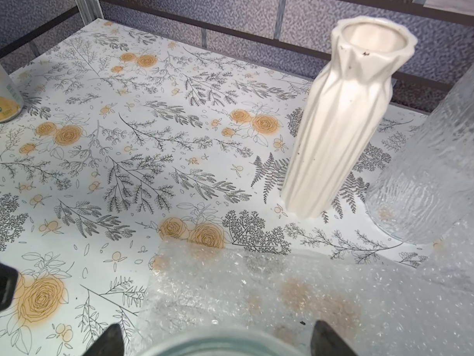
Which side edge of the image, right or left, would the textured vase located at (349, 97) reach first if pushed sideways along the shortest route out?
right

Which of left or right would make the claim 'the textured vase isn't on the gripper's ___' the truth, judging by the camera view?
left

